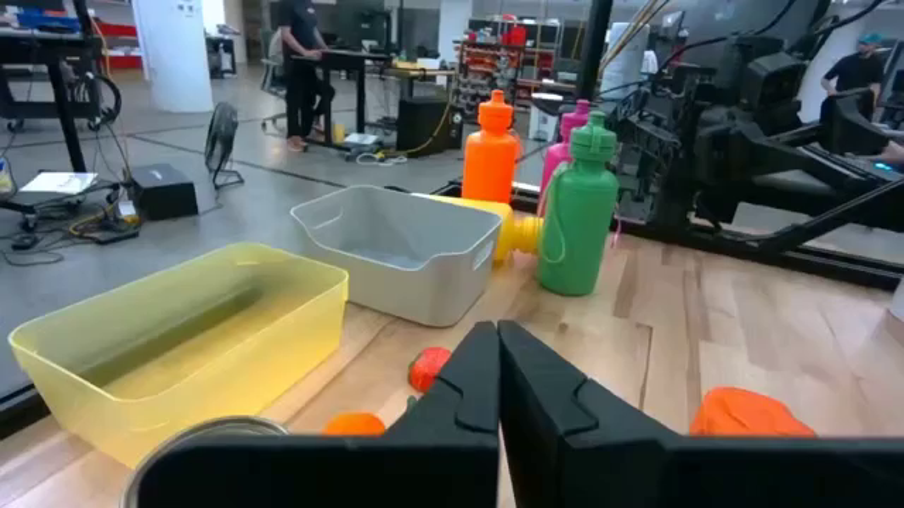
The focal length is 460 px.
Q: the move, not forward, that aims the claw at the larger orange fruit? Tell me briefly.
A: Jog 16.4 centimeters to the right and 12.5 centimeters down.
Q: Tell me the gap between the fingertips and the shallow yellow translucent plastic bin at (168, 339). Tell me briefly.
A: About 35.1 centimeters.
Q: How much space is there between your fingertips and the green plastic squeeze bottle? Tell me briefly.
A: Estimated at 38.8 centimeters.
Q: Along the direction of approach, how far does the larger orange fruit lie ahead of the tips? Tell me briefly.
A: 12.7 centimeters ahead.
